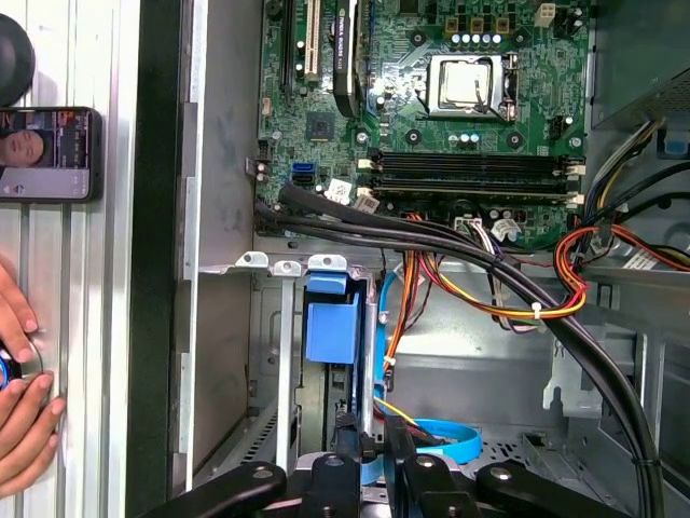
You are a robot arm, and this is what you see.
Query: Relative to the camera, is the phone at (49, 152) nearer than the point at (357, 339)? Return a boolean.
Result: False
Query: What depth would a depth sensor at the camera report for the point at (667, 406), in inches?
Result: 10.6 in.
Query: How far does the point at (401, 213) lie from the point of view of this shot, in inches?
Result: 11.9 in.
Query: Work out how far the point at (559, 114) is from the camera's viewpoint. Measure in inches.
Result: 12.0 in.
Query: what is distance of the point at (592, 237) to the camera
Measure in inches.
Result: 12.1 in.
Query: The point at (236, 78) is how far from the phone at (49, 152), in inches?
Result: 7.4 in.
